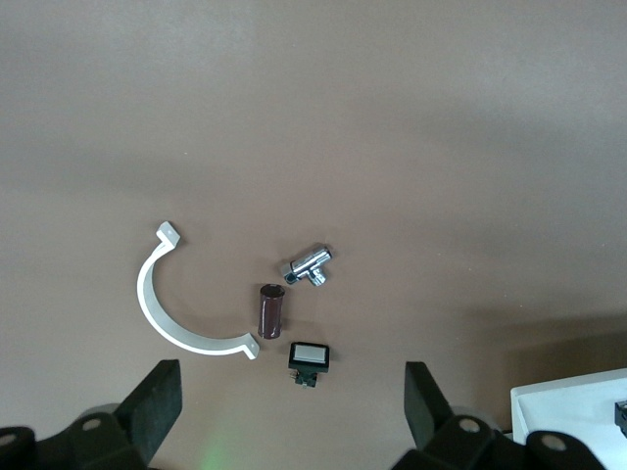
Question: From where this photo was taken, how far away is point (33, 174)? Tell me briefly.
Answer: Approximately 41.6 cm.

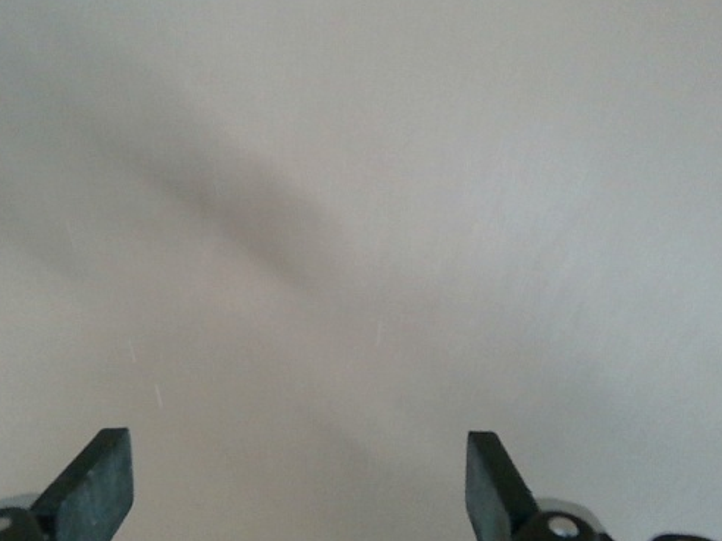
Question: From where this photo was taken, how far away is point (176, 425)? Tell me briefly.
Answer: Approximately 27.3 cm.

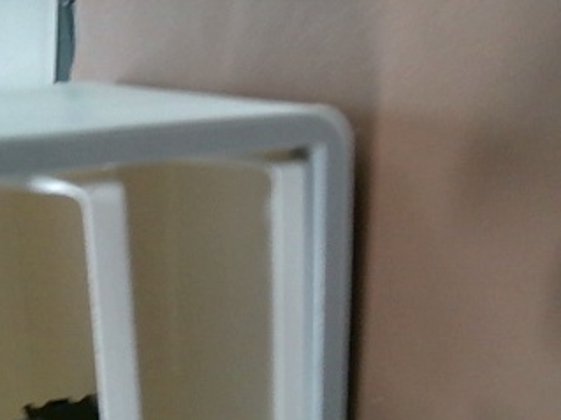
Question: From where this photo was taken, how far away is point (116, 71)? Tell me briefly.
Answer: Approximately 52.1 cm.

